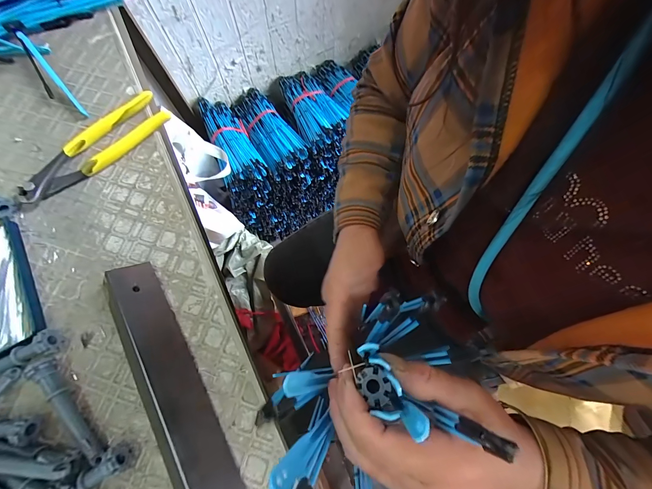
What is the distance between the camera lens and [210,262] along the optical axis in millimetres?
276

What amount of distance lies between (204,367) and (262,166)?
55.5 cm

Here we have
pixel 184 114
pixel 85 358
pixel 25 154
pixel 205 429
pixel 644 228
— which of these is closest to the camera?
pixel 644 228

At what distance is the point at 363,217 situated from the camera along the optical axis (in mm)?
282

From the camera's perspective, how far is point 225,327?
0.838 ft

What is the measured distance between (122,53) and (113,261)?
10.50 inches

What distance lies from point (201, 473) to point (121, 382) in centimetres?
10.3

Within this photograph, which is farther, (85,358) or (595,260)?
(85,358)

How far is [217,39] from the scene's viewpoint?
0.691m

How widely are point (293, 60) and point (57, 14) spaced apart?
1.956 ft

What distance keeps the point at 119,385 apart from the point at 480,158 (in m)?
0.326

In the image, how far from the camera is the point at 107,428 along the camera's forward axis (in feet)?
0.765

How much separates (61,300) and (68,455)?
12.9 centimetres

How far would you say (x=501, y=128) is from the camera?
0.163m

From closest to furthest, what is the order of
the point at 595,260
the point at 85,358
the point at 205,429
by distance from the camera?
the point at 595,260
the point at 205,429
the point at 85,358

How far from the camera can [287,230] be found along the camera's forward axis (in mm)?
1035

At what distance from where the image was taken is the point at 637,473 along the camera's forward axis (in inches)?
7.19

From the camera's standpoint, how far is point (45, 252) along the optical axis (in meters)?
0.278

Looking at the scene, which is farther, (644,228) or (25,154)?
(25,154)

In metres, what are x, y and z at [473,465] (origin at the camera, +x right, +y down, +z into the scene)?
(0.077, 0.116, 0.149)

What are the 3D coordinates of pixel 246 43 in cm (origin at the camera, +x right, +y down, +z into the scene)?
(-20.5, -51.8, 73.4)

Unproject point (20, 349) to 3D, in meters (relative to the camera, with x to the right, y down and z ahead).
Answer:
(-0.257, 0.089, 0.239)

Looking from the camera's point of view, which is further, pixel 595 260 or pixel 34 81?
pixel 34 81
